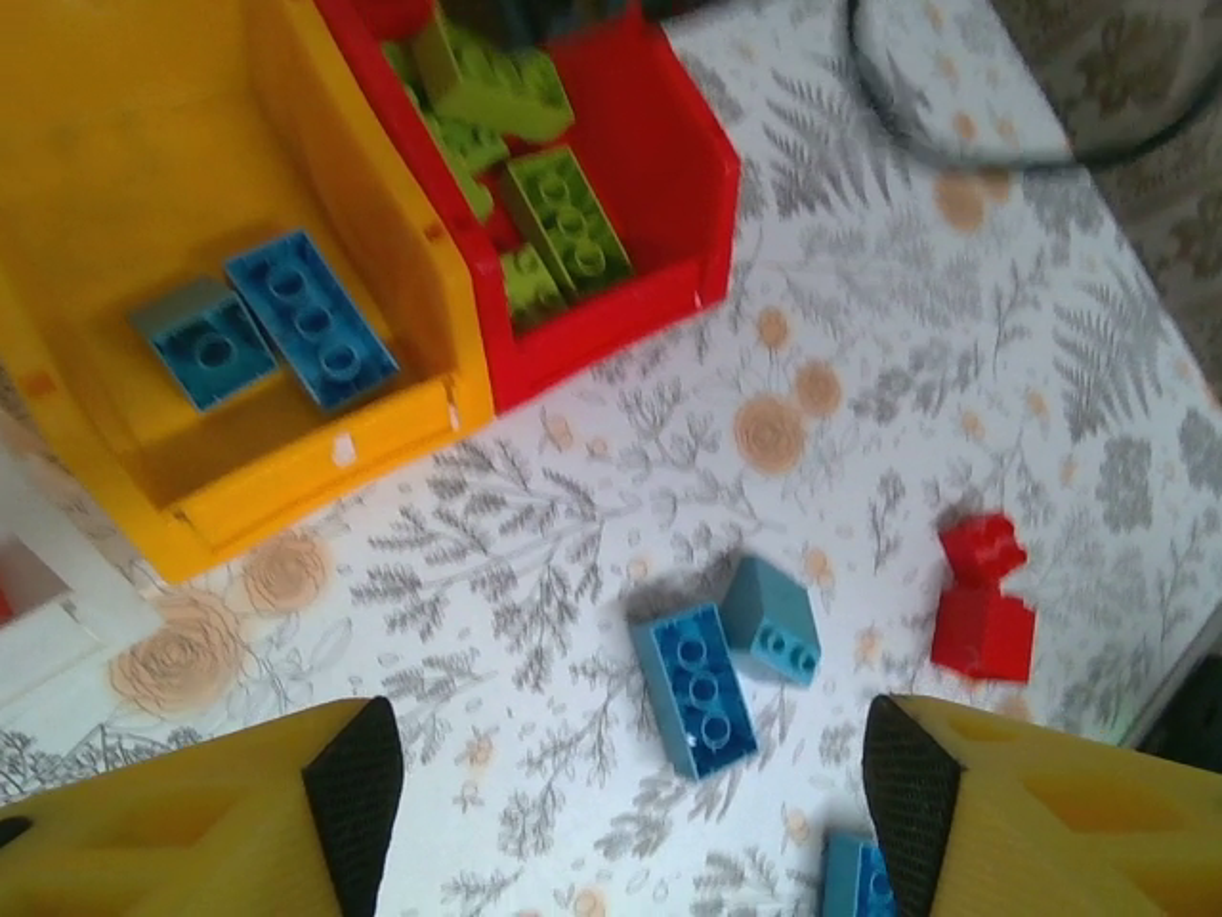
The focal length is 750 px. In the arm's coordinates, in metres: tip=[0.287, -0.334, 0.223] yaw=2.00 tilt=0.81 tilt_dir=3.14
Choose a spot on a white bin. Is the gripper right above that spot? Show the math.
White bin: at (48, 616)
Where the gripper would land: (407, 686)
Offset right in the picture ≈ -0.102 m
Offset up in the picture ≈ 0.022 m
Picture right, in the arm's axes = (cos(yaw), sin(yaw)) = (cos(2.00), sin(2.00)) = (-0.416, 0.909)
Picture up, in the arm's axes = (-sin(yaw), cos(yaw)) = (-0.909, -0.416)
Move = offset right × picture right + offset up × picture up = -0.102 × (-0.416, 0.909) + 0.022 × (-0.909, -0.416) = (0.022, -0.102) m
Target = tip + move = (0.287, -0.334) + (0.022, -0.102) = (0.309, -0.436) m
Length of the move = √(0.022² + (-0.102)²) = 0.104 m
Lined up (within 0.02 m)? 0.104 ≥ 0.02, so no
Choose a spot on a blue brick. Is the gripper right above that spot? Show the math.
Blue brick: at (854, 883)
Where the gripper would land: (407, 686)
Offset right in the picture ≈ 0.182 m
Offset up in the picture ≈ -0.082 m
Picture right, in the arm's axes = (cos(yaw), sin(yaw)) = (cos(2.00), sin(2.00)) = (-0.416, 0.909)
Picture up, in the arm's axes = (-sin(yaw), cos(yaw)) = (-0.909, -0.416)
Move = offset right × picture right + offset up × picture up = 0.182 × (-0.416, 0.909) + (-0.082) × (-0.909, -0.416) = (-0.001, 0.200) m
Target = tip + move = (0.287, -0.334) + (-0.001, 0.200) = (0.286, -0.134) m
Length of the move = √((-0.001)² + 0.200²) = 0.200 m
Lined up (within 0.02 m)? 0.200 ≥ 0.02, so no
